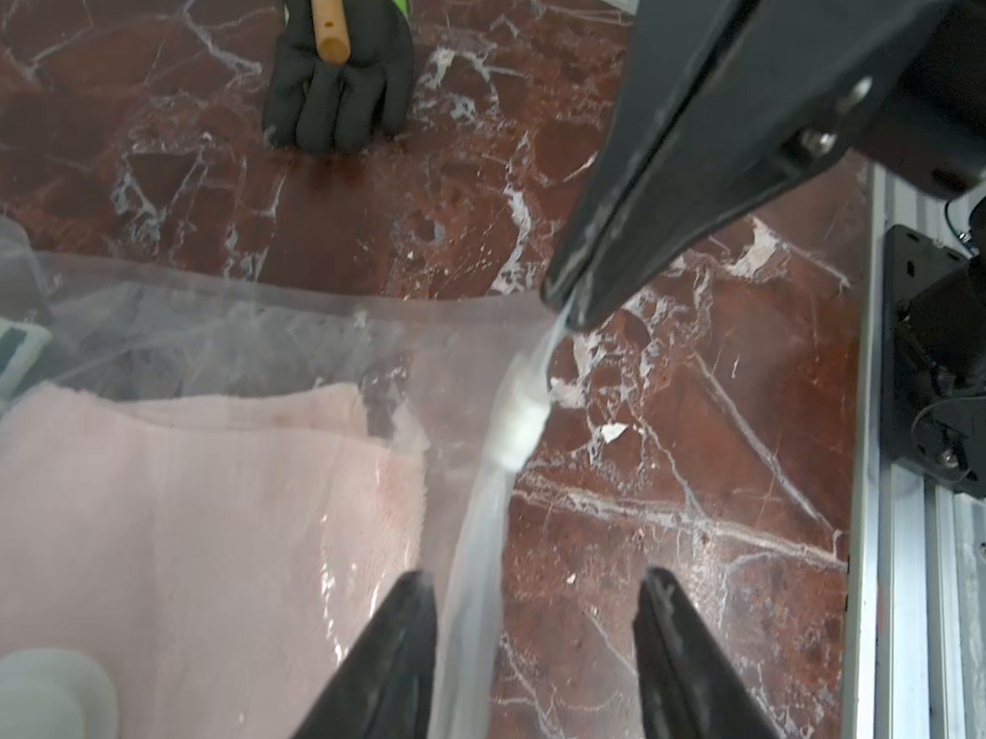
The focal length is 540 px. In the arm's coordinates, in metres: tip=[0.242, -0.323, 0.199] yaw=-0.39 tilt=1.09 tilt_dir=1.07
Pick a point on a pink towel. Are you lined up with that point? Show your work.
Pink towel: pixel (174, 543)
Where the gripper would land if lowered vertically: (451, 656)
Gap right in the image ≈ -0.114 m
Gap up in the image ≈ 0.033 m
Image right, in the arm's axes = (cos(yaw), sin(yaw)) = (cos(-0.39), sin(-0.39)) = (0.925, -0.380)
Image up, in the arm's axes = (-sin(yaw), cos(yaw)) = (0.380, 0.925)
Move = gap right × image right + gap up × image up = -0.114 × (0.925, -0.380) + 0.033 × (0.380, 0.925) = (-0.093, 0.074) m
New position = tip + move = (0.242, -0.323) + (-0.093, 0.074) = (0.149, -0.249) m
Length of the move = √((-0.093)² + 0.074²) = 0.119 m
Lined up (within 0.02 m)? 0.119 ≥ 0.02, so no
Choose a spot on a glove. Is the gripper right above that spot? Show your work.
Glove: pixel (328, 103)
Where the gripper would land if lowered vertically: (451, 656)
Gap right in the image ≈ -0.112 m
Gap up in the image ≈ 0.302 m
Image right, in the arm's axes = (cos(yaw), sin(yaw)) = (cos(-0.39), sin(-0.39)) = (0.925, -0.380)
Image up, in the arm's axes = (-sin(yaw), cos(yaw)) = (0.380, 0.925)
Move = gap right × image right + gap up × image up = -0.112 × (0.925, -0.380) + 0.302 × (0.380, 0.925) = (0.011, 0.322) m
New position = tip + move = (0.242, -0.323) + (0.011, 0.322) = (0.253, -0.001) m
Length of the move = √(0.011² + 0.322²) = 0.322 m
Lined up (within 0.02 m)? 0.322 ≥ 0.02, so no
